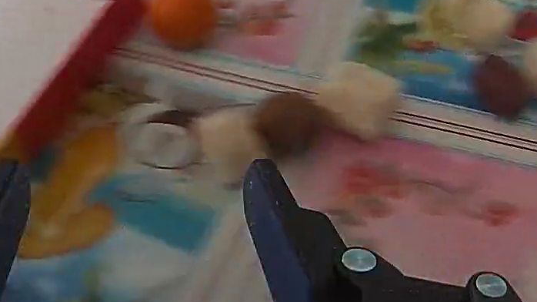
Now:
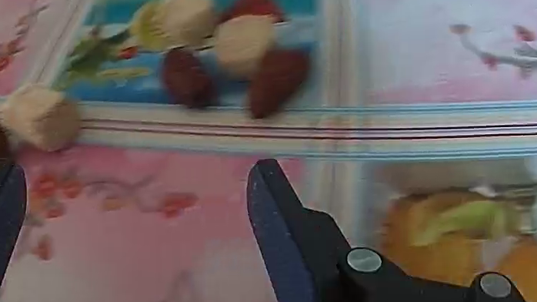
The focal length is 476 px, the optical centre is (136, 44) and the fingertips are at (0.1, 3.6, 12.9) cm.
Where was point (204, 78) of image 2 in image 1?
[524, 90]
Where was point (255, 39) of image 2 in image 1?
out of view
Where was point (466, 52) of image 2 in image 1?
out of view
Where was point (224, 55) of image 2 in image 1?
[535, 71]
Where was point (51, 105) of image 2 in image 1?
[390, 91]
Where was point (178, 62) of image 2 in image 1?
[501, 70]
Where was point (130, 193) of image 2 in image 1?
[453, 198]
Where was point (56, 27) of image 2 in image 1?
[329, 0]
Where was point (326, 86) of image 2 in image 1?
out of view
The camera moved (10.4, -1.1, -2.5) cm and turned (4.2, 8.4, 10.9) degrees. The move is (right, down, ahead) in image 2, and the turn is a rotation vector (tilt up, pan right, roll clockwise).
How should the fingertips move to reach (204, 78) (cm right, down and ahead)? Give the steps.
In image 1: (524, 90)
Lens distortion: too large to triangulate
Estimated depth ~ 18.3 cm
Right of the camera = (x - centre x) * depth / focal length = (204 - 136) * 18.3 / 476 = 2.6 cm
Down from the camera = (y - centre y) * depth / focal length = (78 - 44) * 18.3 / 476 = 1.3 cm
Offset = (right, down, depth) - fingertips = (2.6, 1.3, 18.3) - (0.1, 3.6, 12.9) = (2.5, -2.3, 5.4) cm
If I closed now, would that point be between the fingertips? no
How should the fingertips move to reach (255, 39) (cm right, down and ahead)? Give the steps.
In image 1: out of view, so can't triangulate
Estimated depth ~ 18.1 cm
Right of the camera ~ 4.7 cm
Down from the camera ~ -0.2 cm
Offset = (right, down, depth) - fingertips = (4.7, -0.2, 18.1) - (0.1, 3.6, 12.9) = (4.6, -3.8, 5.2) cm
If I closed now, would that point be between the fingertips? no
